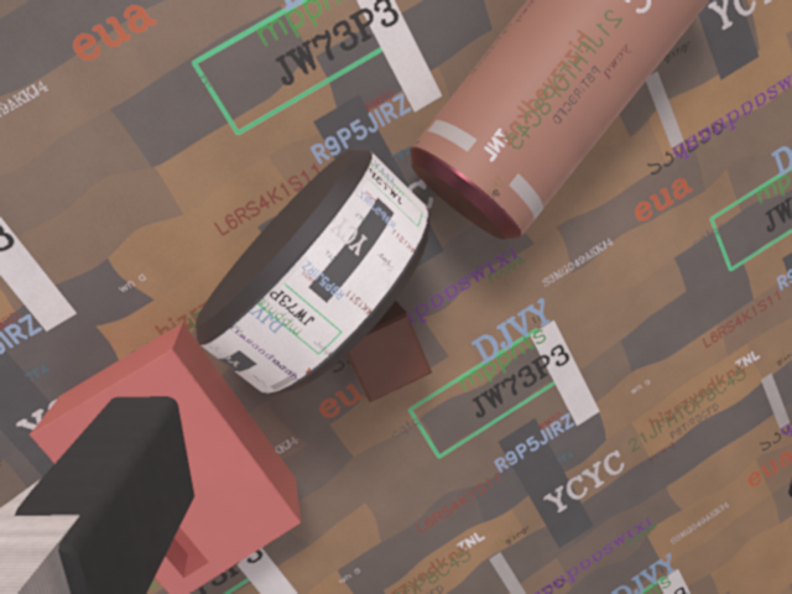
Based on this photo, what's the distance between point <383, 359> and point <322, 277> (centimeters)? 8 centimetres
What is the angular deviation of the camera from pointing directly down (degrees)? 18°
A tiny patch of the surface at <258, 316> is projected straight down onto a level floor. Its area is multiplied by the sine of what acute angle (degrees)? 66°
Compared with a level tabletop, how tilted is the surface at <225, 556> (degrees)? 0°
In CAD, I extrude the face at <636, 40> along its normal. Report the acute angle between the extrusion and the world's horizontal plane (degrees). 77°
